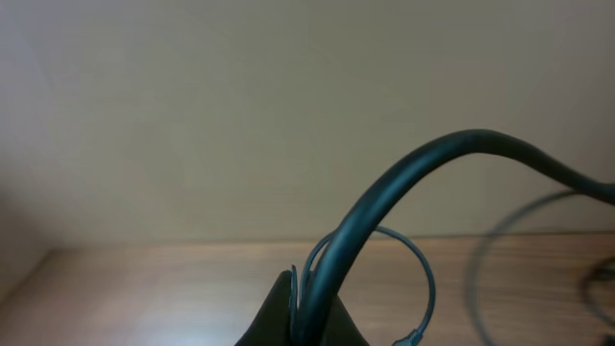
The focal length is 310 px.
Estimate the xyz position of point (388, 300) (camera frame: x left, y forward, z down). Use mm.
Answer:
(-144, 530, 219)

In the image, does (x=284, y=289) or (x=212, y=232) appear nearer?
(x=284, y=289)

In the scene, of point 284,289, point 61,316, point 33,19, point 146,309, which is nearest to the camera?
point 284,289

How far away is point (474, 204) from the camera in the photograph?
529 mm

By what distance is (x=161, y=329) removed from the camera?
1.956 feet

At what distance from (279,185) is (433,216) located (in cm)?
28.9

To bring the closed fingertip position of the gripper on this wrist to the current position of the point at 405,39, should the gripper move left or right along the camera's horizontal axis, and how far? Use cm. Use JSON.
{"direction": "right", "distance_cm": 12.6}

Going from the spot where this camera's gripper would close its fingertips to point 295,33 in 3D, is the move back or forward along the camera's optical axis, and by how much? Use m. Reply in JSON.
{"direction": "forward", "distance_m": 0.309}

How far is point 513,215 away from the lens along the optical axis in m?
0.529

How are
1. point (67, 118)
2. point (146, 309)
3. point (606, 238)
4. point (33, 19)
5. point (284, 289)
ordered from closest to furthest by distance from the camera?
point (284, 289), point (33, 19), point (606, 238), point (67, 118), point (146, 309)

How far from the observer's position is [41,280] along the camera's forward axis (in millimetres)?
799

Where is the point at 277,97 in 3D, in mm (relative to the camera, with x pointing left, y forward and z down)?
(41, 468, -112)

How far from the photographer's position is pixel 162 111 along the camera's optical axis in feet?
1.720

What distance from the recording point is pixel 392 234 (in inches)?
24.28

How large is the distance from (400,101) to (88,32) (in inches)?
18.29

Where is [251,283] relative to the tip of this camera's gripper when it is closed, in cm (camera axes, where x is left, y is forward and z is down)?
(10.7, 53.4, 18.9)

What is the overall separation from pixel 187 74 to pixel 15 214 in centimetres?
70.5

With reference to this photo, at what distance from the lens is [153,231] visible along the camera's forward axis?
0.772 meters

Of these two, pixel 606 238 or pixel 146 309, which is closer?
pixel 606 238

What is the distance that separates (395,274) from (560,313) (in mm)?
238

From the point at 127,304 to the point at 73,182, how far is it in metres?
0.301

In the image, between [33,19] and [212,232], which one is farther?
[212,232]

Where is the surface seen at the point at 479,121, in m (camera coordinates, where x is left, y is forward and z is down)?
(-0.244, 0.431, -0.070)

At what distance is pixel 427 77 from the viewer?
0.407 metres

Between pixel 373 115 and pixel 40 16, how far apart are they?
508mm

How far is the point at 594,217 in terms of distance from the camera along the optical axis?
0.500 m

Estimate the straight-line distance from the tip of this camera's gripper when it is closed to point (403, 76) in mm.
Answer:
380
